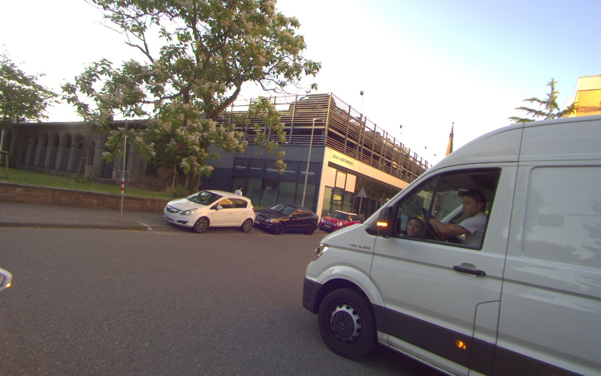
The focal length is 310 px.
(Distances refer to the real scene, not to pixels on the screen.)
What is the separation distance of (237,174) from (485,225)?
25974 mm

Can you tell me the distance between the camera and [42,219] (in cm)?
873

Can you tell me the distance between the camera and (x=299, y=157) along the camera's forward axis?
2434 centimetres

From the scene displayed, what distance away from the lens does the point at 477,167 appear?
9.27ft

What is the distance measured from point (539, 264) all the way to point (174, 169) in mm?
26859

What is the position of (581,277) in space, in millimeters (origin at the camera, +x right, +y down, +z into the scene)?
(1969, 550, 2178)

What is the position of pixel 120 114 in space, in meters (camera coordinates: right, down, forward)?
(-6.05, -2.63, 10.29)

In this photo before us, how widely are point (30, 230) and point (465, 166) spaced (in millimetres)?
9499

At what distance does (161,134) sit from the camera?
1065 cm

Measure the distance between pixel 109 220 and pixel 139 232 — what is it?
1309 mm

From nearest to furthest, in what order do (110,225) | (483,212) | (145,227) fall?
(483,212) → (110,225) → (145,227)

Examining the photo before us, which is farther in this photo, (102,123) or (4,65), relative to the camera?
(4,65)

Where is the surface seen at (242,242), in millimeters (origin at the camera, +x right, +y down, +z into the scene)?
(-2009, 1522, 10478)

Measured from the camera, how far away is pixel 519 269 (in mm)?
2408

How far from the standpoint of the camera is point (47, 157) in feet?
120

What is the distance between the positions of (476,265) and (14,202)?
43.4ft

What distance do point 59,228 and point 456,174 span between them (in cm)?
973

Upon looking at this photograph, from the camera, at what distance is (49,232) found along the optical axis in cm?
773

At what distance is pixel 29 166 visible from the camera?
40.2m

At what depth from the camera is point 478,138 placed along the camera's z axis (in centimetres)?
285

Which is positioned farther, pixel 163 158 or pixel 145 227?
pixel 163 158

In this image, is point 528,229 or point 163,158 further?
point 163,158

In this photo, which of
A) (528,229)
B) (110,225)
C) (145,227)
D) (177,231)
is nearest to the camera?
(528,229)
